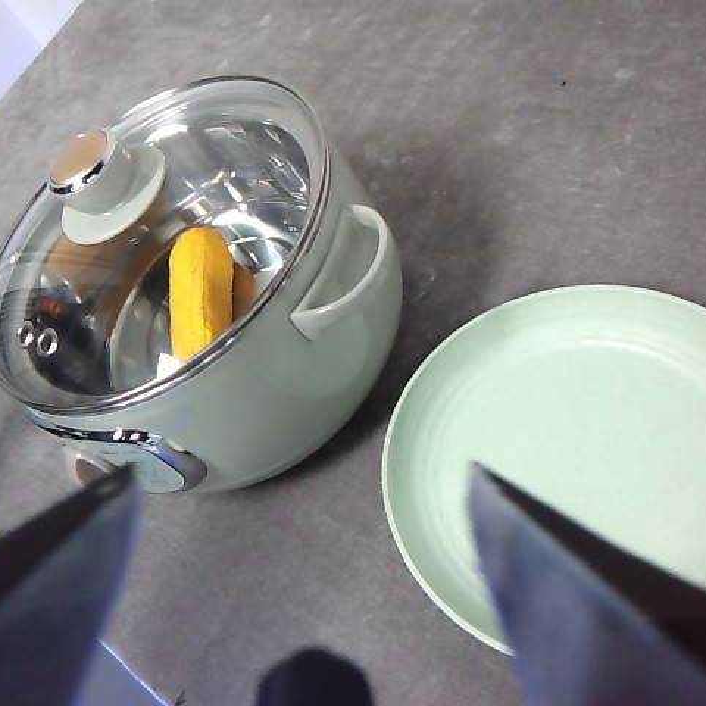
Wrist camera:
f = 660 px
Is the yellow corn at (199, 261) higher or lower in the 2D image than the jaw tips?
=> higher
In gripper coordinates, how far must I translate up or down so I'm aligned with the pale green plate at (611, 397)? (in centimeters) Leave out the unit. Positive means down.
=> 8.0
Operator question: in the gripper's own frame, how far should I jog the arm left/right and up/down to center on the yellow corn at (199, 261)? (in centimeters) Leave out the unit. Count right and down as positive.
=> (-6.8, 3.0)
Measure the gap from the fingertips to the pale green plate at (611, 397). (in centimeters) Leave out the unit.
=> 27.6
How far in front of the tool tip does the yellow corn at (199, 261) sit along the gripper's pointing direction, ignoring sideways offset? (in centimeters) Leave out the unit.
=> 31.2
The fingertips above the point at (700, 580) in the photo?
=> yes
